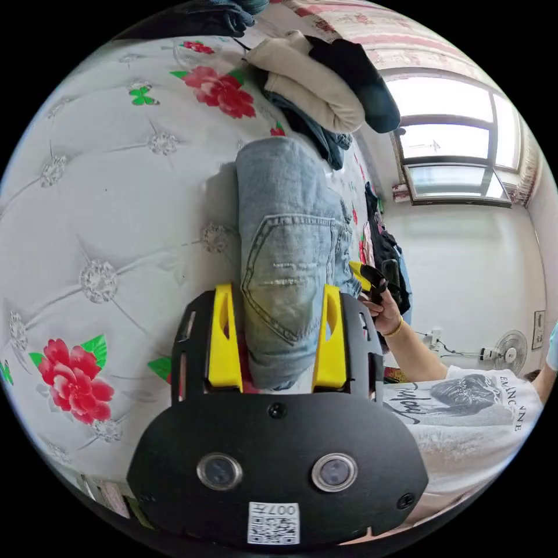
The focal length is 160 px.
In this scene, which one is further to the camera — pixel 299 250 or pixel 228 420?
pixel 299 250

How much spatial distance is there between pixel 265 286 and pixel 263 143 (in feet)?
0.363

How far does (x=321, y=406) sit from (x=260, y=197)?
12.1cm

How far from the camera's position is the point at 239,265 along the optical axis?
0.466 feet

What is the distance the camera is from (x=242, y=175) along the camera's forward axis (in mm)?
109

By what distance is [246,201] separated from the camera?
0.109 meters

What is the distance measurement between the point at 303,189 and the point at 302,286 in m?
0.072

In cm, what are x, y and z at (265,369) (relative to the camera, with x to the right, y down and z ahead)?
(-1.3, 6.7, 11.9)

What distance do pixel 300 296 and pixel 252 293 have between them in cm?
3.2

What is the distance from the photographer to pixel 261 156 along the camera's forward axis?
0.099 m

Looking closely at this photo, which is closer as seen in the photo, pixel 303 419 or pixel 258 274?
pixel 303 419

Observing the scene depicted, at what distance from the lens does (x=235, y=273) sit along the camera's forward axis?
0.139m

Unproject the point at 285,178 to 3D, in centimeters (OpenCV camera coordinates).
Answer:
(0.2, -7.5, 10.2)

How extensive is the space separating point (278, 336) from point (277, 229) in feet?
0.240

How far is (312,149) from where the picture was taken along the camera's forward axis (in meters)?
0.258

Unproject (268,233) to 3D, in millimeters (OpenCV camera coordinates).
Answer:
(-9, -33, 104)

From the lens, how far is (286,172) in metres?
0.102

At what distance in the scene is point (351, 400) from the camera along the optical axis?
0.156 ft

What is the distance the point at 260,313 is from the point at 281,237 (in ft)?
0.173

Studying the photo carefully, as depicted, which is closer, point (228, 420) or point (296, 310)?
point (228, 420)

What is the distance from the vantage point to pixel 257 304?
0.360 ft
